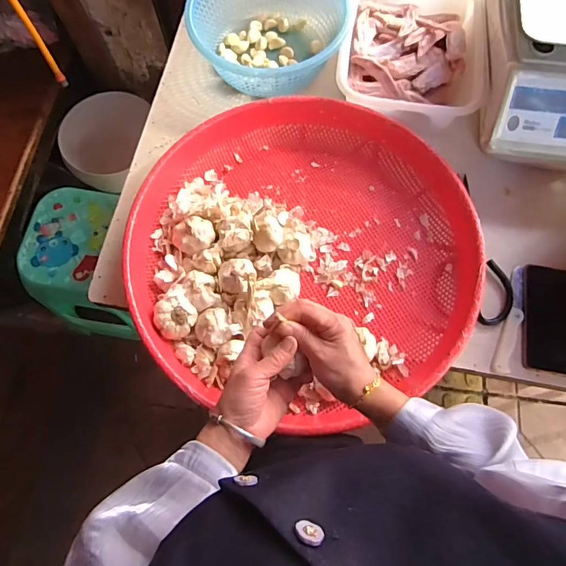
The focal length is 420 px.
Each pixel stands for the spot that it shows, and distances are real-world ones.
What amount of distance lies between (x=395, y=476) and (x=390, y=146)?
0.547 metres

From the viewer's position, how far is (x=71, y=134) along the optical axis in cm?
131.7

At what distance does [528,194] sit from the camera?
705 mm

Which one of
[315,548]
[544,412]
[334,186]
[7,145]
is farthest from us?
[544,412]

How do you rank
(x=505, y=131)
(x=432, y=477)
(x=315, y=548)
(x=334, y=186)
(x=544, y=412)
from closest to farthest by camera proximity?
(x=315, y=548), (x=432, y=477), (x=505, y=131), (x=334, y=186), (x=544, y=412)

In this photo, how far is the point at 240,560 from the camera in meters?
0.249

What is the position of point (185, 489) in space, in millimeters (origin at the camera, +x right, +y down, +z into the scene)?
(-89, 187, 386)

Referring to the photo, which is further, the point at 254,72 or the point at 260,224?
the point at 254,72

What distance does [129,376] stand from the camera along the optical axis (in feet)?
4.209

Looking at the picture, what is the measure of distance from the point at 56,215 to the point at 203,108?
487 mm

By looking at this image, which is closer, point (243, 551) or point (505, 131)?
point (243, 551)

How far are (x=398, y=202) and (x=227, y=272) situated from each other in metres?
0.303

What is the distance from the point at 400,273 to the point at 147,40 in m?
0.980

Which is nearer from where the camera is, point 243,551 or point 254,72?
point 243,551

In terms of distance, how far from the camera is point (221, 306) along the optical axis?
0.613 meters

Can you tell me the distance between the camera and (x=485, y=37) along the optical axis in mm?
653

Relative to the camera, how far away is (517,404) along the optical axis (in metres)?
1.338

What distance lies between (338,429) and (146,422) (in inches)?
37.13

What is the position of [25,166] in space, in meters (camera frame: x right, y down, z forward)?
(-0.655, -0.297, 1.037)

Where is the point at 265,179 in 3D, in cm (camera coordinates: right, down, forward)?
(-3.0, -17.4, 69.7)

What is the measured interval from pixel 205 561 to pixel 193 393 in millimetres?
287

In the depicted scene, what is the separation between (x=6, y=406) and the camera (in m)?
1.557

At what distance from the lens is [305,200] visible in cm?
68.6
